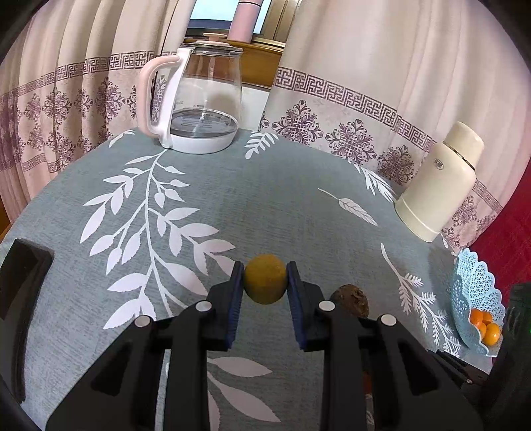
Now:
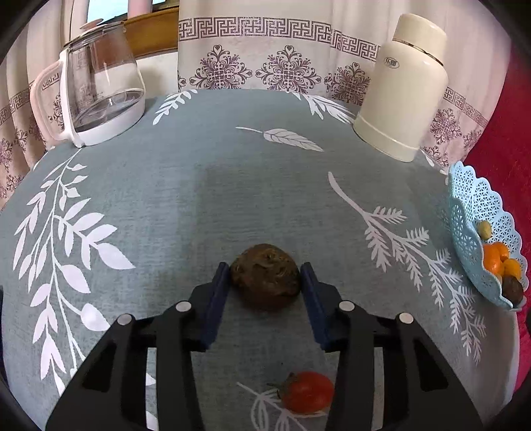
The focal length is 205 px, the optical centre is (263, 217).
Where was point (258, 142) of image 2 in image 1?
[337, 207]
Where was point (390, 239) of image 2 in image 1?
[412, 296]
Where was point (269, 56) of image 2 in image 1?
[340, 124]
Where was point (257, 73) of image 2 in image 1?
[327, 136]
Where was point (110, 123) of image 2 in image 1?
[208, 140]
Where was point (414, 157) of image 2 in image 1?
[434, 239]
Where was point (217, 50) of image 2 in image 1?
[301, 105]
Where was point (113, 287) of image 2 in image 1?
hidden
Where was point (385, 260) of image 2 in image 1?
[408, 308]
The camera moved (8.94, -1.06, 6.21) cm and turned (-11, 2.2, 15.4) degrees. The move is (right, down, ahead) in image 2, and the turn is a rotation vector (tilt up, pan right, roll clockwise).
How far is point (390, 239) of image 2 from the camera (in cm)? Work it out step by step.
Match in image 1: (412, 296)
Lens distortion: too large to triangulate
Depth ≈ 15.5 cm
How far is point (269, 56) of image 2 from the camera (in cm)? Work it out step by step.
Match in image 1: (340, 124)
Lens distortion: too large to triangulate
Depth ≈ 35.1 cm
